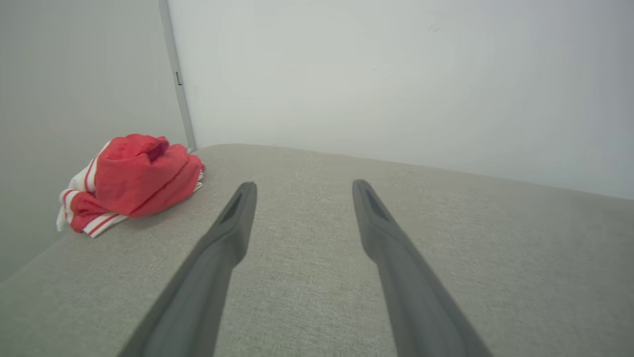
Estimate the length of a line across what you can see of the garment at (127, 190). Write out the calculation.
True size ≈ 9.5 cm
Edge pixels: (109, 141), (138, 218)
Size in the image = √((138 − 109)² + (218 − 141)²) = 82 px
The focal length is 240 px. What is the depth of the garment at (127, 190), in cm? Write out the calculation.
Distance = focal length × true size ÷ size in the image = 240 × 9.5 ÷ 82 = 27.8 cm
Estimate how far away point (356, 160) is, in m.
0.487
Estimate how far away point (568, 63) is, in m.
0.490
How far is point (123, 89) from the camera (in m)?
0.529
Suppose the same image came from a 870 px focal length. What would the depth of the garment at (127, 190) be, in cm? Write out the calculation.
Distance = focal length × true size ÷ size in the image = 870 × 9.5 ÷ 82 = 100.8 cm
